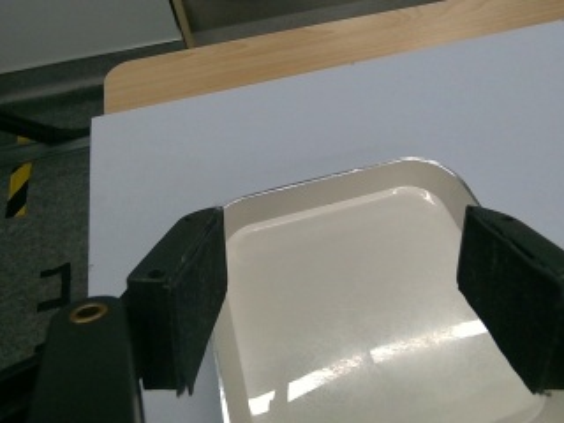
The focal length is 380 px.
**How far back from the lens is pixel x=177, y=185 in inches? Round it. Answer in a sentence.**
The z-distance from the camera to pixel x=177, y=185 is 10 in.

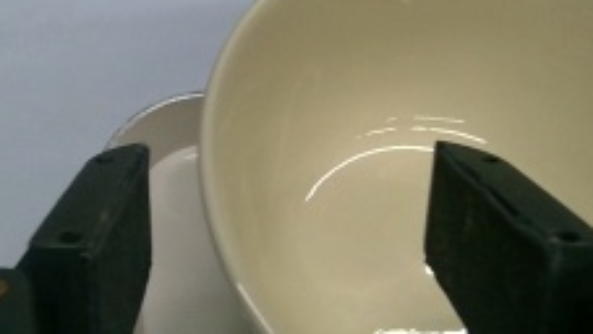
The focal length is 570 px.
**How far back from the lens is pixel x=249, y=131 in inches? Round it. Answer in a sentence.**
The z-distance from the camera to pixel x=249, y=131 is 5 in.

